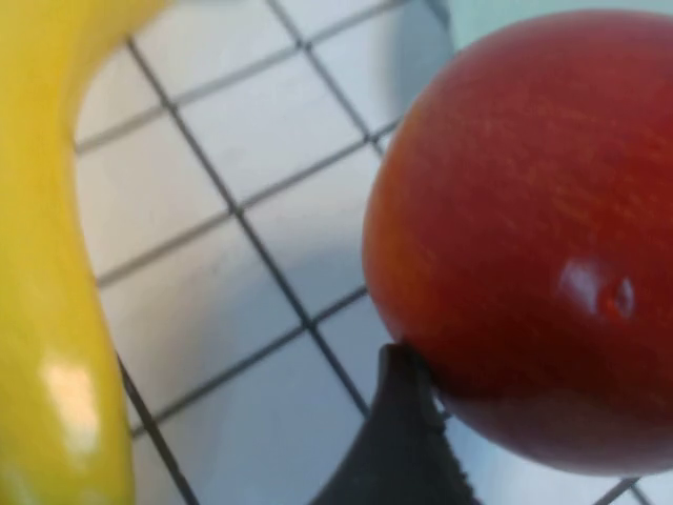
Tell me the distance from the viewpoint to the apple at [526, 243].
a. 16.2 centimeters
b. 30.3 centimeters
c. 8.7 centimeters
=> c
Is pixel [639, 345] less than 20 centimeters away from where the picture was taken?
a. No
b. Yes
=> b
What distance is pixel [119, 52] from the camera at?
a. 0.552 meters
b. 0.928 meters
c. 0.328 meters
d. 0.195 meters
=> d
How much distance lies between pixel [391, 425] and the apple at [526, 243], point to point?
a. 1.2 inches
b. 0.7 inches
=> a
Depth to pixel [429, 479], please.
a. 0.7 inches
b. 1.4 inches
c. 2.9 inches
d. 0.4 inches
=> c
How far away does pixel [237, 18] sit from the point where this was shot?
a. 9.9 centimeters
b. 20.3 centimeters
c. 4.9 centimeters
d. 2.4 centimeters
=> b
